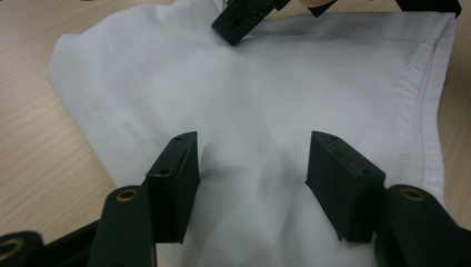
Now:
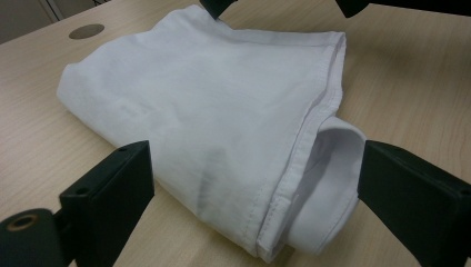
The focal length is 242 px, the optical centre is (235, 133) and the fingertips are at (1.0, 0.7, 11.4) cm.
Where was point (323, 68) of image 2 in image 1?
[414, 80]
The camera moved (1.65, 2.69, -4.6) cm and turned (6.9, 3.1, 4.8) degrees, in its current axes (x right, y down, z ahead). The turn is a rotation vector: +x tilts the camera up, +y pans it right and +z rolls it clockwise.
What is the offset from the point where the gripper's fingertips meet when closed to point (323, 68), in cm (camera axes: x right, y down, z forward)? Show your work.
Match in image 1: (414, 80)
Lens distortion: small
Without the rotation = (414, 80) rotated by (-6.9, -3.1, -4.8) degrees = (387, 98)
Parallax in x = 387 − 323 = 64 px
Pixels from centre = 387 − 235 = 152 px
Depth = (focal length × move right − pixels from centre × move ahead) / parallax = (242 × 1.65 − 152 × (-4.6)) / 64 = (399.3 − (-699.2)) / 64 = 1098.5 / 64 = 17.2 cm
Right of the camera = (x − centre x) × depth / focal length = (323 − 235) × 17.2 / 242 = 6.3 cm
Down from the camera = (y − centre y) × depth / focal length = (68 − 133) × 17.2 / 242 = -4.6 cm
Offset = (right, down, depth) − fingertips = (6.3, -4.6, 17.2) − (1.0, 0.7, 11.4) = (5.3, -5.3, 5.8) cm
Would the fingertips close on that exact spot? no
